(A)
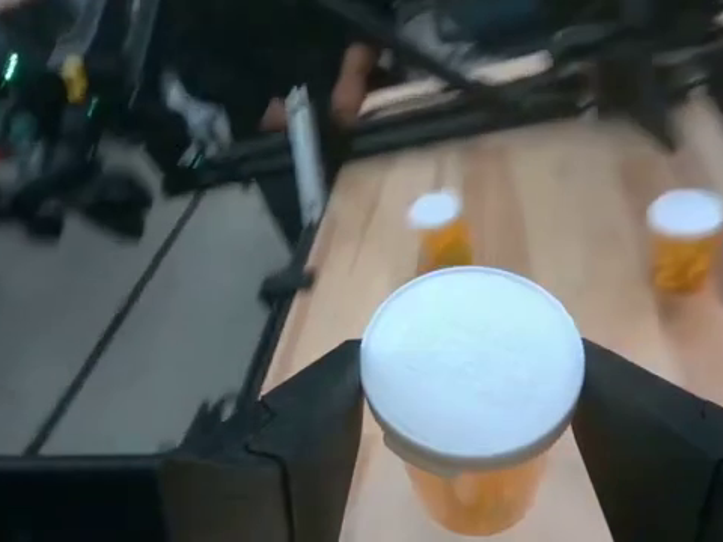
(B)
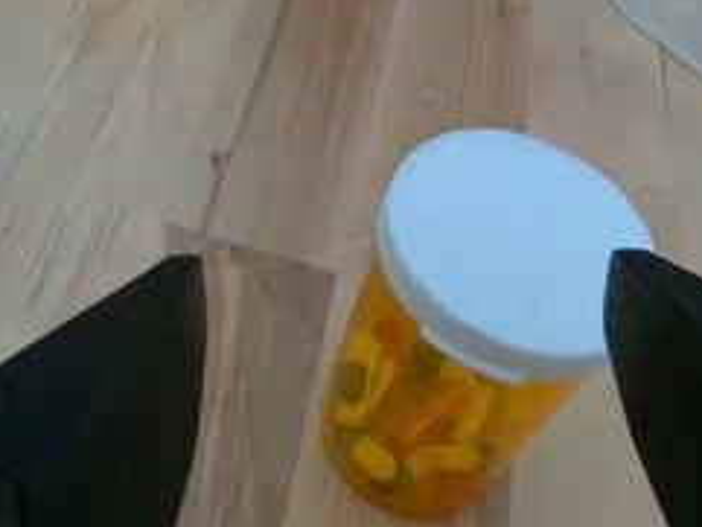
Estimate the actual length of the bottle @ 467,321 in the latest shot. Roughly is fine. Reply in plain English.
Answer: The true length of the bottle @ 467,321 in the latest shot, not its pixel size, is 79 mm.
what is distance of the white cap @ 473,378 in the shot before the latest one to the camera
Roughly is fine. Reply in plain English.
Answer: From the lens, the white cap @ 473,378 in the shot before the latest one is about 91 mm away.
